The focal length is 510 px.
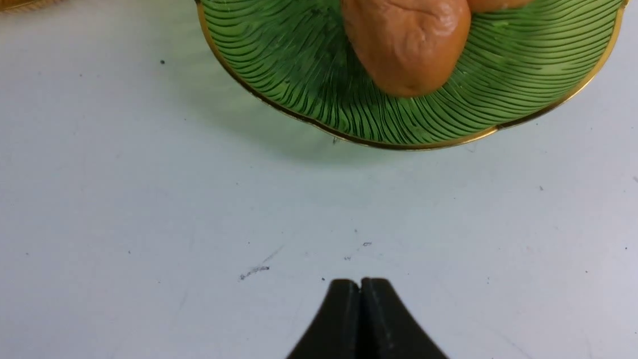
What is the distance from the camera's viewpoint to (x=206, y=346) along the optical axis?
0.286 m

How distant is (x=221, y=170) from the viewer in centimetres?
30.9

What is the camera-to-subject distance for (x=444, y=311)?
0.279 m

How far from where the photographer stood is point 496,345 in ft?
0.895

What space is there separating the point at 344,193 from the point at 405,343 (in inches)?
8.49

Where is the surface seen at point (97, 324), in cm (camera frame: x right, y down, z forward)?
(-12.4, 8.1, 29.4)

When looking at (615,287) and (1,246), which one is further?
(1,246)

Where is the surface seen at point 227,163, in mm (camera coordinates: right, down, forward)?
(-54, -10, 310)

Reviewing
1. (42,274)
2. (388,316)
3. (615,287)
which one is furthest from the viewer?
(42,274)

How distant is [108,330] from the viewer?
0.292 meters

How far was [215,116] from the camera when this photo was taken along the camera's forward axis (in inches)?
12.48

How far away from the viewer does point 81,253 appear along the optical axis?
304 mm

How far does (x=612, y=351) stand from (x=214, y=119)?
259 millimetres

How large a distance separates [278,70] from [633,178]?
0.215m

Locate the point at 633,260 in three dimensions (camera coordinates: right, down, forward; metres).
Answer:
(0.174, 0.045, 0.277)

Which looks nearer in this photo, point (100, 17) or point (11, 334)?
point (11, 334)

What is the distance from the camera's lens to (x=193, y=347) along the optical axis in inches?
11.27

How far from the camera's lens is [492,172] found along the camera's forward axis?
0.967ft

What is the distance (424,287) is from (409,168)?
69 millimetres

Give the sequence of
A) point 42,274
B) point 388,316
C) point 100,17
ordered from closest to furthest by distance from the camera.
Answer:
point 388,316 → point 42,274 → point 100,17

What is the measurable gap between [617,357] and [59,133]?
0.344m

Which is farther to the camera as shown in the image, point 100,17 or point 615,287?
point 100,17

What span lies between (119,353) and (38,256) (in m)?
0.075
